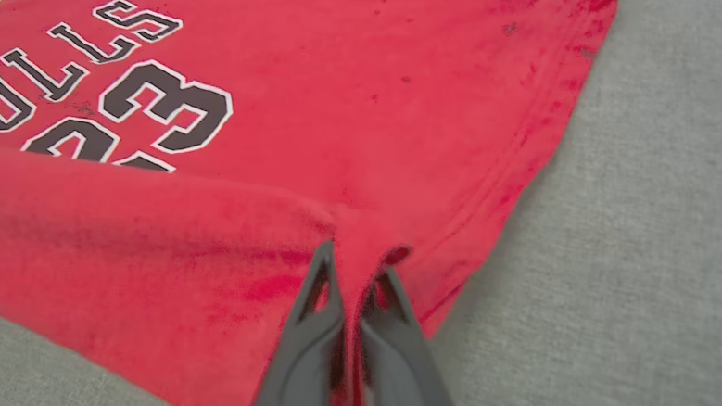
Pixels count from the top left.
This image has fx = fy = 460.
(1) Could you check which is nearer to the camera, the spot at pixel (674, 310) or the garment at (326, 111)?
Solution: the spot at pixel (674, 310)
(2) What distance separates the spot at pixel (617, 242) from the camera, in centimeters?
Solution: about 17.1 centimeters
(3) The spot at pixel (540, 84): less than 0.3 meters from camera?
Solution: yes
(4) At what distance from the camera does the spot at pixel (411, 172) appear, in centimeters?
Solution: about 19.1 centimeters
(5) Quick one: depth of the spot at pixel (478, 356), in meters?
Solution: about 0.157 meters
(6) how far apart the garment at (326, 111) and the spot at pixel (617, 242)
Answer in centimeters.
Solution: about 13.6 centimeters
